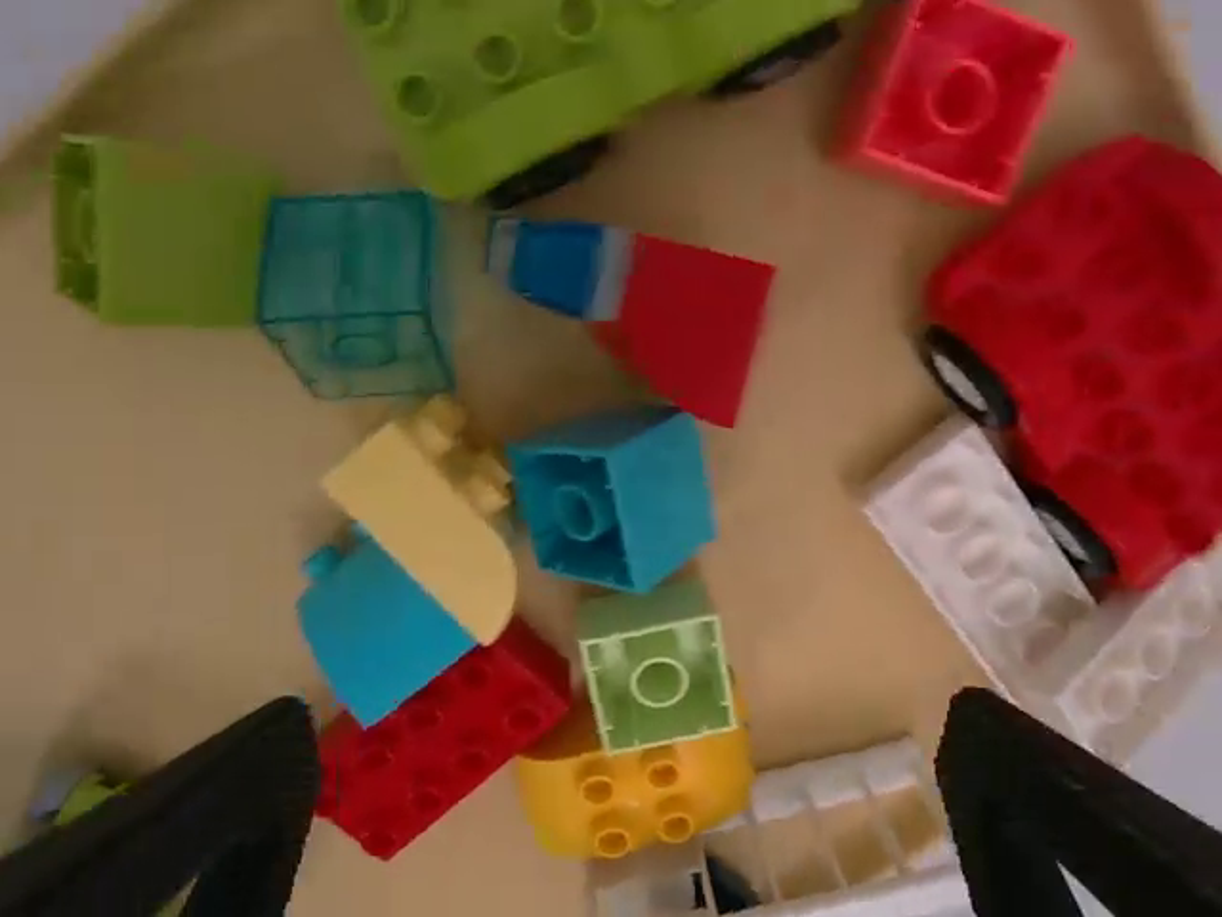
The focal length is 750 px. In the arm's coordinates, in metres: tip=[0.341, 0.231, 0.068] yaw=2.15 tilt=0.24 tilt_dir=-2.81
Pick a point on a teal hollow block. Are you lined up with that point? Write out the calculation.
Teal hollow block: at (613, 482)
Spot straight below the gripper: (610, 547)
Gap right in the picture ≈ 0.001 m
Gap up in the picture ≈ 0.017 m
Picture right, in the arm's axes = (cos(yaw), sin(yaw)) = (cos(2.15), sin(2.15)) = (-0.547, 0.837)
Picture up, in the arm's axes = (-sin(yaw), cos(yaw)) = (-0.837, -0.547)
Move = gap right × picture right + gap up × picture up = 0.001 × (-0.547, 0.837) + 0.017 × (-0.837, -0.547) = (-0.015, -0.008) m
Target = tip + move = (0.341, 0.231) + (-0.015, -0.008) = (0.326, 0.223) m
Distance to move = √((-0.015)² + (-0.008)²) = 0.017 m
Lined up (within 0.02 m)? 0.017 < 0.02, so yes
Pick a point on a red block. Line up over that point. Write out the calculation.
Red block: at (401, 772)
Spot straight below the gripper: (610, 547)
Gap right in the picture ≈ -0.050 m
Gap up in the picture ≈ -0.057 m
Picture right, in the arm's axes = (cos(yaw), sin(yaw)) = (cos(2.15), sin(2.15)) = (-0.547, 0.837)
Picture up, in the arm's axes = (-sin(yaw), cos(yaw)) = (-0.837, -0.547)
Move = gap right × picture right + gap up × picture up = -0.050 × (-0.547, 0.837) + (-0.057) × (-0.837, -0.547) = (0.075, -0.011) m
Target = tip + move = (0.341, 0.231) + (0.075, -0.011) = (0.416, 0.220) m
Distance to move = √(0.075² + (-0.011)²) = 0.076 m
Lined up to begin with (within 0.02 m)? 0.076 ≥ 0.02, so no
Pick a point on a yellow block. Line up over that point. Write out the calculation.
Yellow block: at (422, 491)
Spot straight below the gripper: (610, 547)
Gap right in the picture ≈ -0.037 m
Gap up in the picture ≈ 0.016 m
Picture right, in the arm's axes = (cos(yaw), sin(yaw)) = (cos(2.15), sin(2.15)) = (-0.547, 0.837)
Picture up, in the arm's axes = (-sin(yaw), cos(yaw)) = (-0.837, -0.547)
Move = gap right × picture right + gap up × picture up = -0.037 × (-0.547, 0.837) + 0.016 × (-0.837, -0.547) = (0.007, -0.040) m
Target = tip + move = (0.341, 0.231) + (0.007, -0.040) = (0.348, 0.191) m
Distance to move = √(0.007² + (-0.040)²) = 0.041 m
Lined up to begin with (within 0.02 m)? 0.041 ≥ 0.02, so no
